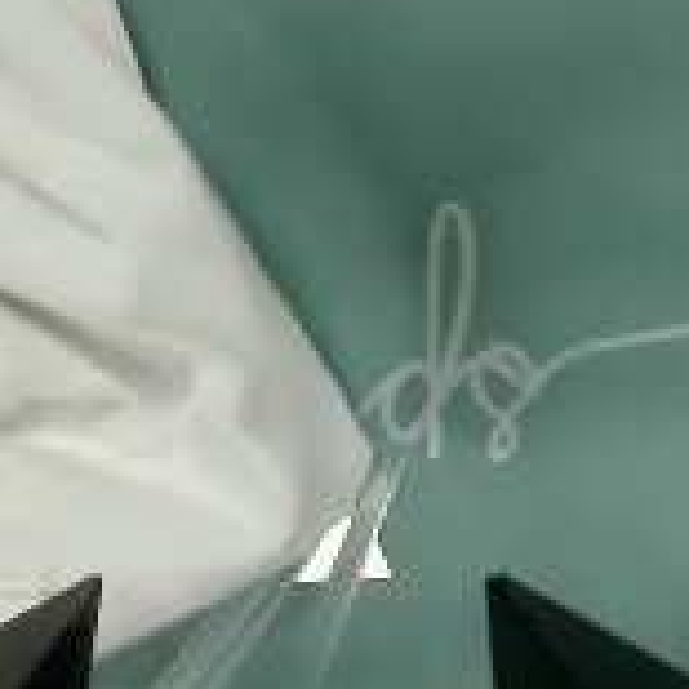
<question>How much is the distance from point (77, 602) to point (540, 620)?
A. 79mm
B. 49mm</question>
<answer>A</answer>
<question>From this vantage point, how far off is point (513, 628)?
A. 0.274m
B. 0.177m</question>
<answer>B</answer>
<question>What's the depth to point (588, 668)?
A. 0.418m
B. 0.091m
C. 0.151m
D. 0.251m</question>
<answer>C</answer>
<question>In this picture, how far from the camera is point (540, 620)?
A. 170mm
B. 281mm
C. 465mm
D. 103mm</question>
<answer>A</answer>
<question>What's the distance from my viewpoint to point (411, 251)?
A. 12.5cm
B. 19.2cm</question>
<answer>B</answer>
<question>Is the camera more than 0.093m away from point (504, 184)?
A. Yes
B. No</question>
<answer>A</answer>
